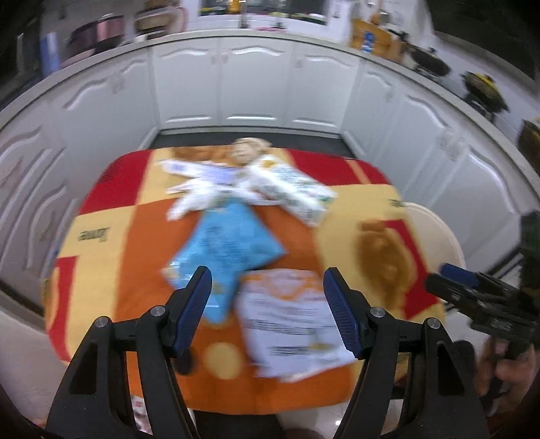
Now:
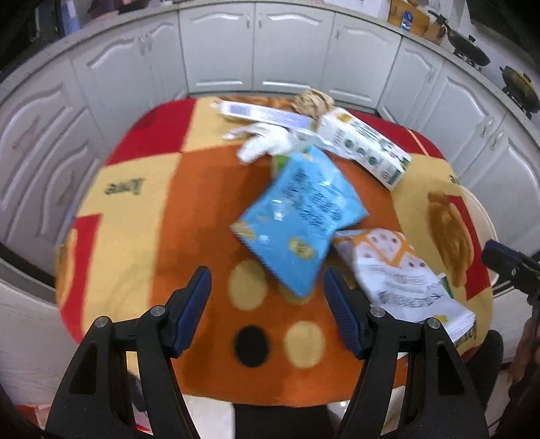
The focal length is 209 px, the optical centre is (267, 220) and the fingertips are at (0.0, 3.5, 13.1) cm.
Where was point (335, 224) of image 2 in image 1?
[243, 266]
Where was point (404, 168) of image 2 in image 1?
[324, 205]
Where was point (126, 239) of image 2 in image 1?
[95, 277]
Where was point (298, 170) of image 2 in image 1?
[213, 223]
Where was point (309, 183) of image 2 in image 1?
[223, 233]
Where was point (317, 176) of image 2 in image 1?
[230, 227]
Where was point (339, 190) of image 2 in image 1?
[250, 236]
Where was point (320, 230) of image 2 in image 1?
[230, 272]
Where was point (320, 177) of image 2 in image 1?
[233, 227]
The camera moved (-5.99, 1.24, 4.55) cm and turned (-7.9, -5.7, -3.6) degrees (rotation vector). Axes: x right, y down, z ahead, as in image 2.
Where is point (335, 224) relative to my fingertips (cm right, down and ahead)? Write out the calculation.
Match in image 1: (243, 266)
Lens distortion: small
Corrected for the turn = (243, 266) rotated by (7.9, 5.7, 3.6) degrees = (262, 235)
Parallax in x = 262 - 335 = -73 px
Pixels from centre = 262 - 267 = -5 px
Depth = (focal length * move right - pixels from centre * move ahead) / parallax = (209 * (-5.99) - (-5) * 4.55) / (-73) = (-1251.91 - (-22.75)) / (-73) = -1229.16 / (-73) = 16.8 cm
Right of the camera: about 5.7 cm
Down from the camera: about 0.3 cm
Offset = (right, down, depth) - fingertips = (5.7, 0.3, 16.8) - (0.0, 3.5, 13.1) = (5.7, -3.2, 3.7) cm
Is that point where the fingertips would close? no
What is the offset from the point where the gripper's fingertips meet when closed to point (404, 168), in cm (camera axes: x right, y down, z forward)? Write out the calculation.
Match in image 1: (324, 205)
Lens distortion: too large to triangulate
Estimated depth: about 19.2 cm
Right of the camera: about 15.4 cm
Down from the camera: about -5.9 cm
Offset = (right, down, depth) - fingertips = (15.4, -5.9, 19.2) - (0.0, 3.5, 13.1) = (15.4, -9.4, 6.1) cm
Is that point where the fingertips would close? no
